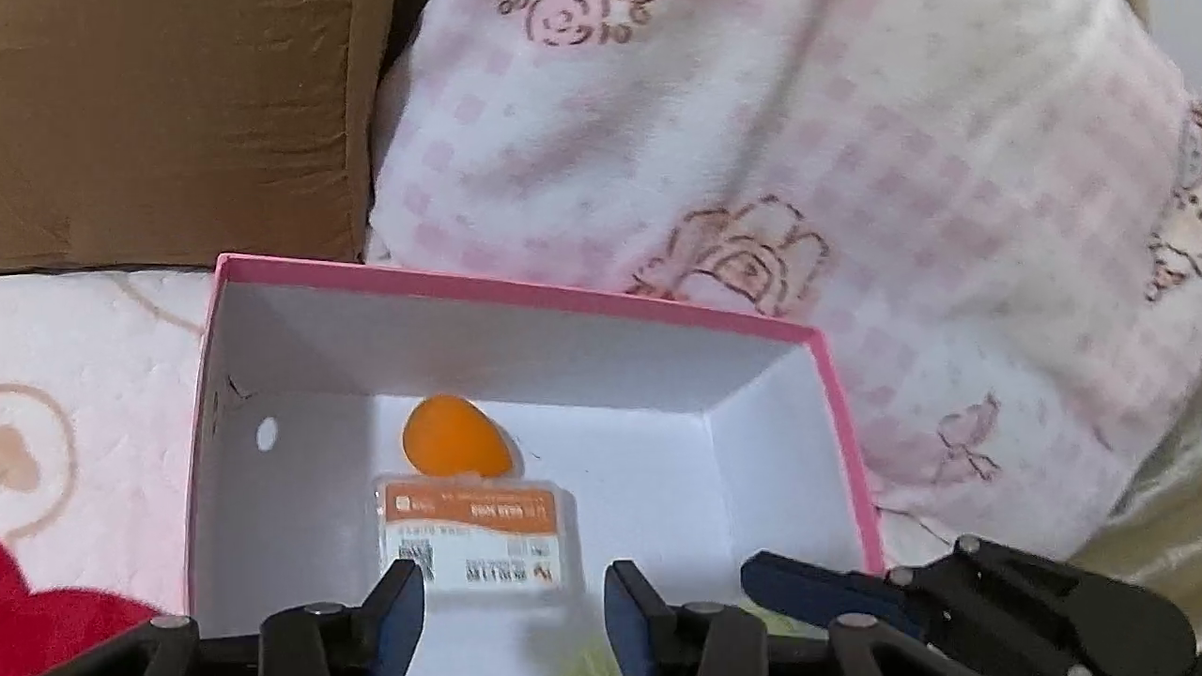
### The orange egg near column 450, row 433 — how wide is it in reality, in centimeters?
Approximately 5.0 centimeters.

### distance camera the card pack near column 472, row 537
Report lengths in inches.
Approximately 12.3 inches.

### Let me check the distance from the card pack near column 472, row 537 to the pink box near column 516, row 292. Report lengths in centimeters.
Approximately 11.1 centimeters.

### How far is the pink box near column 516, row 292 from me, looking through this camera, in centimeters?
Approximately 28.0 centimeters.

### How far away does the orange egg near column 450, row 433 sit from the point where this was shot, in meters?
Approximately 0.320 meters.

